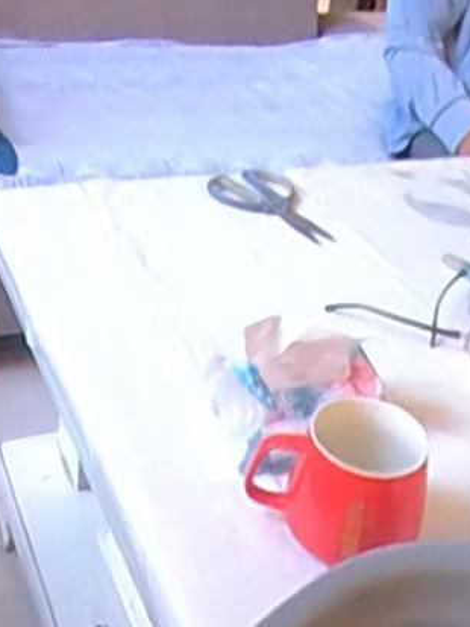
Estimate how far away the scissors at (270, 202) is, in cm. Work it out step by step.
Opposite edges: (207, 183), (333, 236)
Actual size parallel to the image plane ≈ 17.0 cm
Size in pixels = √((333 - 207)² + (236 - 183)²) = 137 px
Focal length ≈ 900 px
Distance from the camera = focal length × actual size / size in pixels = 900 × 17.0 / 137 = 111.7 cm
